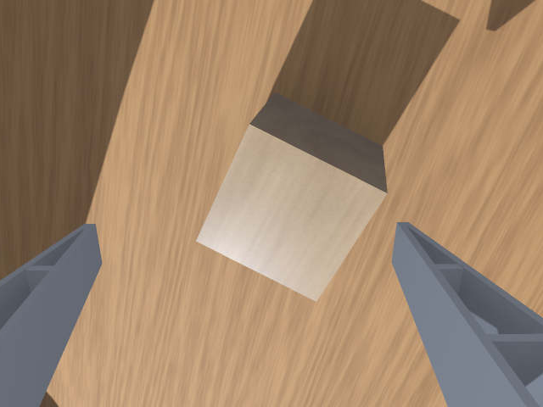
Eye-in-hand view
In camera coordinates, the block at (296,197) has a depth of 13.1cm.
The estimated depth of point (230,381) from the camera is 21.8cm.
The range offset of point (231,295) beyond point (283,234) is 6.2cm.
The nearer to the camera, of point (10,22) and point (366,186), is point (366,186).
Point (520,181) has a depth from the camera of 15.9cm.
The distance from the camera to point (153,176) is 18.1cm.
